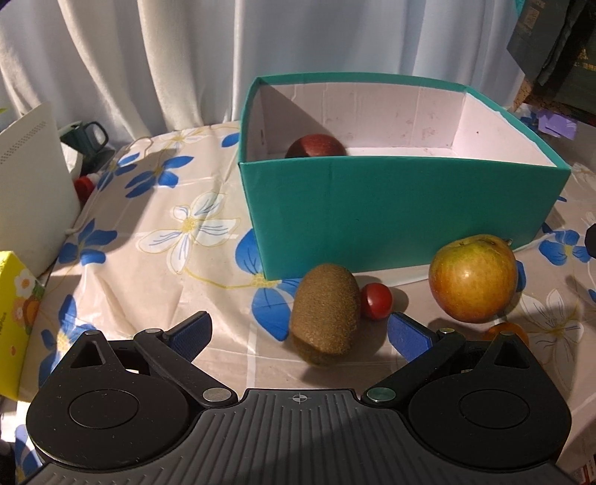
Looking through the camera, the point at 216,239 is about 0.257 meters away.
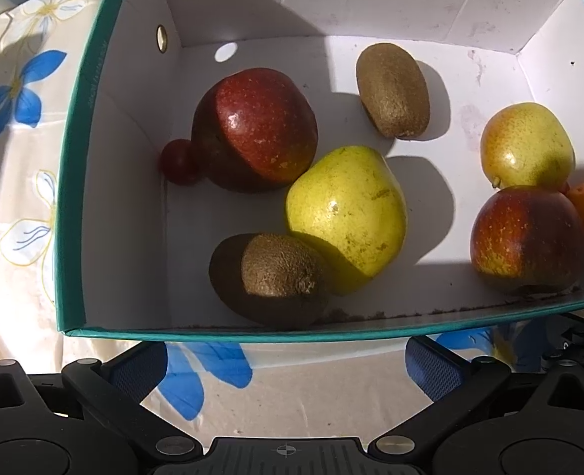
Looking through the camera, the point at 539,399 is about 0.063 meters away.
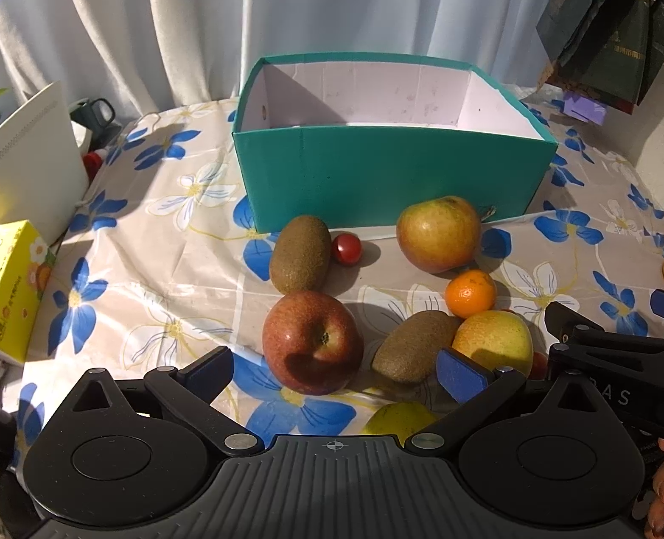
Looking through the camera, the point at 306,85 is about 0.360 meters away.
